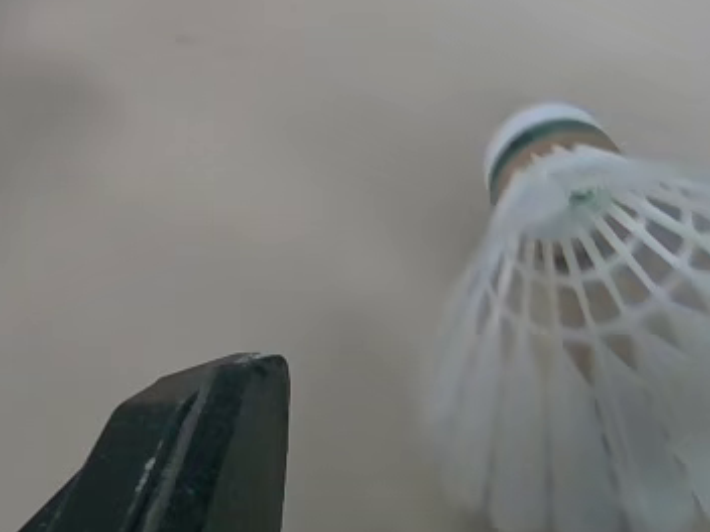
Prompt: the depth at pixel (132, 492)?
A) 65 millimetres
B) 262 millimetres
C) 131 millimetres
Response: A)

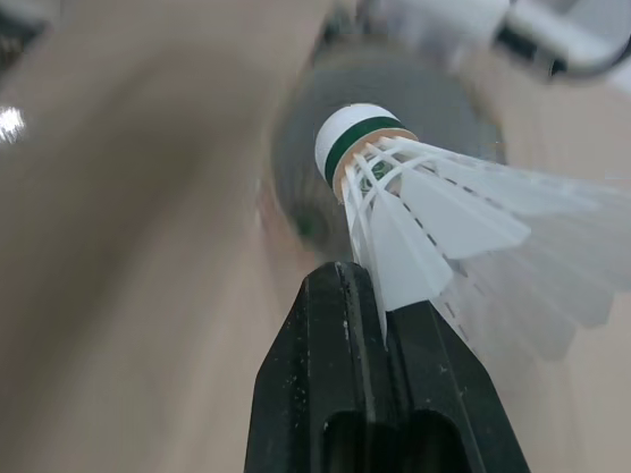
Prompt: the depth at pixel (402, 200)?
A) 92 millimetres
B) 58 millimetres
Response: A)

